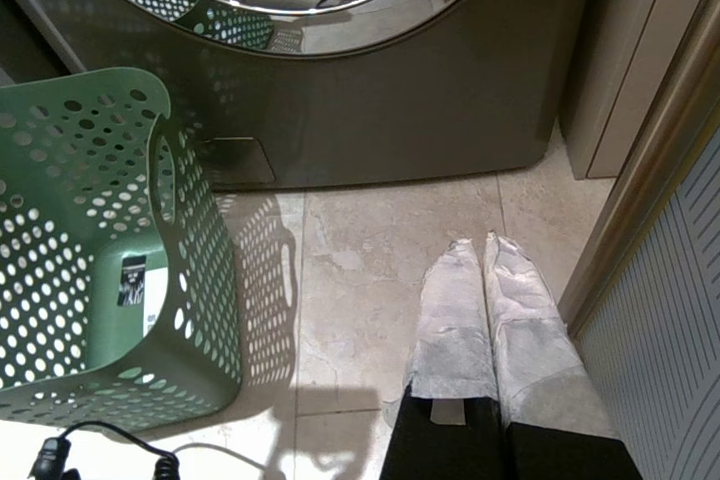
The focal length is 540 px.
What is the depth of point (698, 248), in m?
0.35
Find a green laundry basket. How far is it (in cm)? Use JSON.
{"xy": [27, 225], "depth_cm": 71.0}
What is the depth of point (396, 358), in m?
0.79
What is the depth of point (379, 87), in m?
0.73
